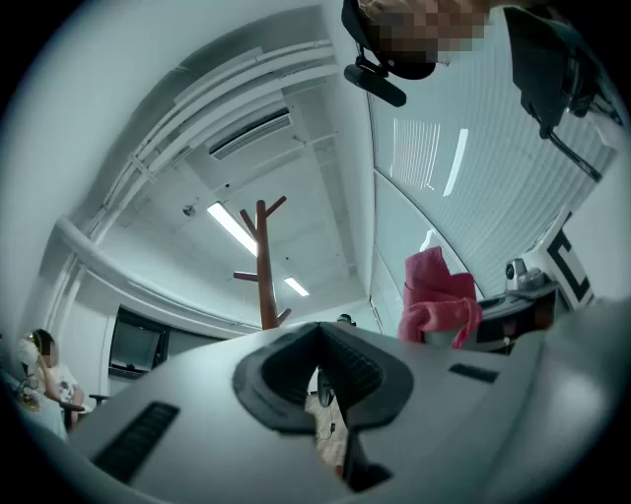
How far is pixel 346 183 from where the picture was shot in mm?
2112

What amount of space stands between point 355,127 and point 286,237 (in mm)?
2235

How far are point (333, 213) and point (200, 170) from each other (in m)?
2.252

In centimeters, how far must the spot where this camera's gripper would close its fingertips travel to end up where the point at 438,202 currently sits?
86.3

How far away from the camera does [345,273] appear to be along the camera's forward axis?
4.531m

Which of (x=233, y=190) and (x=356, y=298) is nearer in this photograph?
(x=233, y=190)

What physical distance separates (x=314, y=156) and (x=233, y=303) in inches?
130.06

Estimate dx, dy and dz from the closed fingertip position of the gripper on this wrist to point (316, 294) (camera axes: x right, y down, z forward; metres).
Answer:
(0.090, 1.449, 4.707)

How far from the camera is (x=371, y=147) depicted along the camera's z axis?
1020 mm

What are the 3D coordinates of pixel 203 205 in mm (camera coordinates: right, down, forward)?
(-1678, -678, 1921)

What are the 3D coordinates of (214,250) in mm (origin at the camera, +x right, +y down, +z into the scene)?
(-1947, 17, 2610)

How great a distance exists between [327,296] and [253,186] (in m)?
3.865

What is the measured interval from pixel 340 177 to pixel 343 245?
1668mm

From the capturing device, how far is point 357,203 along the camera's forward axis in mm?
1985

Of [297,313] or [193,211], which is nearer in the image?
[193,211]

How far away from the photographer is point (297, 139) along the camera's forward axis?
5.308ft

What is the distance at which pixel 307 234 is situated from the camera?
3.032m

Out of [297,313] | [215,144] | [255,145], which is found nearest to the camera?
[215,144]

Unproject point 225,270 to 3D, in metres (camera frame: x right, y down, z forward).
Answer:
(-2.030, 0.473, 3.112)

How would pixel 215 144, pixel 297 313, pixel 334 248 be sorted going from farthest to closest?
1. pixel 297 313
2. pixel 334 248
3. pixel 215 144

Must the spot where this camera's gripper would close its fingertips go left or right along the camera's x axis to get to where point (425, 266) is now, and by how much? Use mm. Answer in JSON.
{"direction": "right", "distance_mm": 112}

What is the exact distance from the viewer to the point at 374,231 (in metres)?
1.764

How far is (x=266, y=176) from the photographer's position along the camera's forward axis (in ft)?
6.424

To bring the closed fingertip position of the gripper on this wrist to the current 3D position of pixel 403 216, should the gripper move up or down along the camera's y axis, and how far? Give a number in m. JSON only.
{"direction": "up", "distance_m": 0.312}

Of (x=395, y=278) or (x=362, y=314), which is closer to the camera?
(x=395, y=278)

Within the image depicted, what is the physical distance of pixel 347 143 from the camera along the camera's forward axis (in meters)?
1.438

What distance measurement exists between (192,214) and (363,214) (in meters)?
2.312
